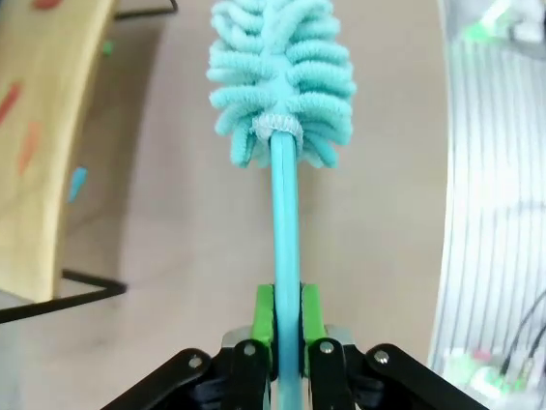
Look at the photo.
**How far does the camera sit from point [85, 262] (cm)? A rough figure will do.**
43 centimeters.

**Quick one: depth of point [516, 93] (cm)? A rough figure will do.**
56 centimeters.

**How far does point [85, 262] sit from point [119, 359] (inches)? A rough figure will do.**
5 inches.

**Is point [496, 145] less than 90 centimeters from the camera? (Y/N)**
Y.

